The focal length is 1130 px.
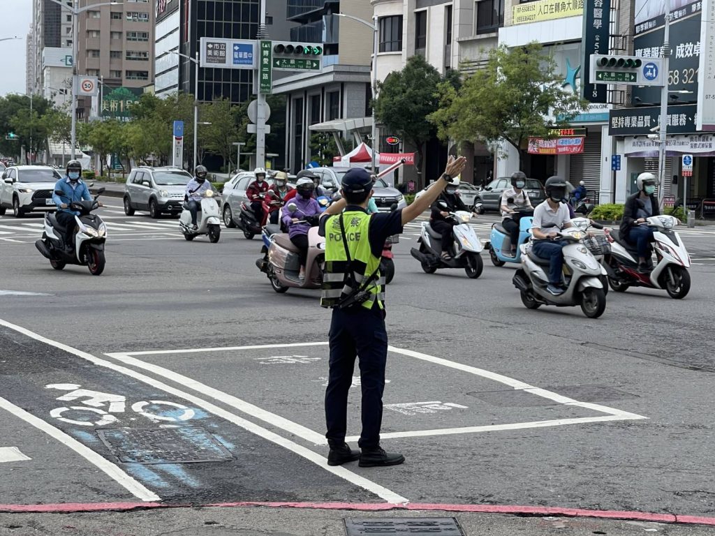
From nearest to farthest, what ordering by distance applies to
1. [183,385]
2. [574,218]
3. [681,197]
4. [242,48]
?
[183,385], [574,218], [242,48], [681,197]

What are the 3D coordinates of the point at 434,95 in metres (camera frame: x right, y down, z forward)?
(4.09, -9.15, 59.84)

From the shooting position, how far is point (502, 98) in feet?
169

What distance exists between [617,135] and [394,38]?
74.9ft

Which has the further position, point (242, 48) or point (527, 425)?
point (242, 48)

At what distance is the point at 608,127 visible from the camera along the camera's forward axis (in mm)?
53156

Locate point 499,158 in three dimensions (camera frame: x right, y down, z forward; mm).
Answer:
(7495, -5764, 59594)

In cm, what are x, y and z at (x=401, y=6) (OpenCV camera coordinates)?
(275, -1625, 7019)

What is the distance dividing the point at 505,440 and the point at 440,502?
1.54 meters

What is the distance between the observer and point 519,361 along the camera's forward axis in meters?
10.5

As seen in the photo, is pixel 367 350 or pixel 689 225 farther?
pixel 689 225

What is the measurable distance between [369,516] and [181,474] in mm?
1306

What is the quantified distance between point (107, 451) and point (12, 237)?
2251 cm

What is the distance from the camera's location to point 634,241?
1641 centimetres

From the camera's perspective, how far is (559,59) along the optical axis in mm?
56938

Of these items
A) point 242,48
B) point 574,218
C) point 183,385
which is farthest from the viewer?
point 242,48

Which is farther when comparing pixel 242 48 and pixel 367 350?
pixel 242 48

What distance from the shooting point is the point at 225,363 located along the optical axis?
10.2 metres

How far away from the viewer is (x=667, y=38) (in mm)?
40500

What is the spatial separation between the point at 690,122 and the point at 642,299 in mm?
32577

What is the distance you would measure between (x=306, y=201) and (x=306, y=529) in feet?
36.8

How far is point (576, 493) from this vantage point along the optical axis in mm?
6125

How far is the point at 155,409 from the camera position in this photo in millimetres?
8195
